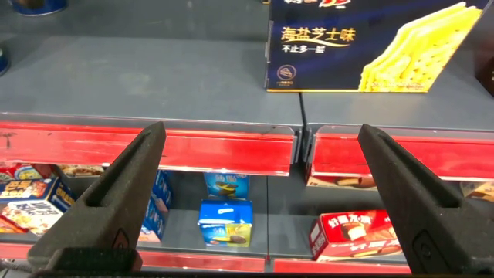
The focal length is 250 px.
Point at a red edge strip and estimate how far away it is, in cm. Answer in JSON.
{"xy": [204, 262], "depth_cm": 53.4}
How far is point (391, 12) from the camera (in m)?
0.19
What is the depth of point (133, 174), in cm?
8.8
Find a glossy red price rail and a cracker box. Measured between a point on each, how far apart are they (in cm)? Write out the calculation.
Glossy red price rail: at (242, 153), depth ≈ 22.5 cm
Cracker box: at (352, 45), depth ≈ 21.0 cm
Offset in the image plane ≈ 12.9 cm
Depth offset = 22.5 − 21.0 = 1.5 cm
Total distance = √(offset in the image plane² + depth offset²) = √(12.9² + 1.5²) = 13.0 cm
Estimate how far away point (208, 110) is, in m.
0.23
